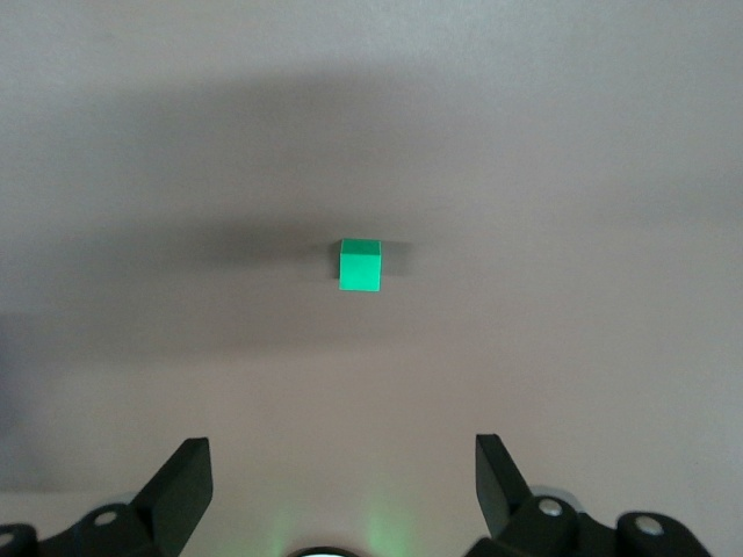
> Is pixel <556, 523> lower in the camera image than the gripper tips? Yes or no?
yes
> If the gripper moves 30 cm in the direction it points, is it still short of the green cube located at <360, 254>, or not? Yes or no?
no
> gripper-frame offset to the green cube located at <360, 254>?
right by 0.1 cm, then up by 5.6 cm, then forward by 23.0 cm
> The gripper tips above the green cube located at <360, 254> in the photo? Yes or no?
no
